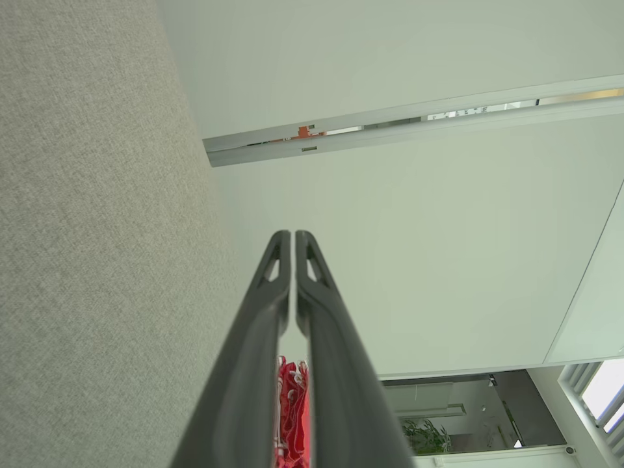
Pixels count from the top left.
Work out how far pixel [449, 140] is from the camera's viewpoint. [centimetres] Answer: 72.5 cm
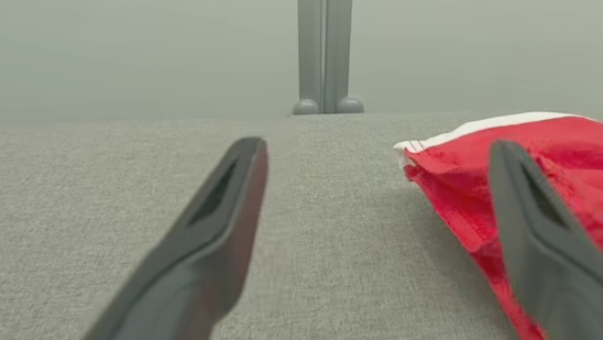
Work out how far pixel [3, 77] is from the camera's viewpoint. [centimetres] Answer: 76.4 cm
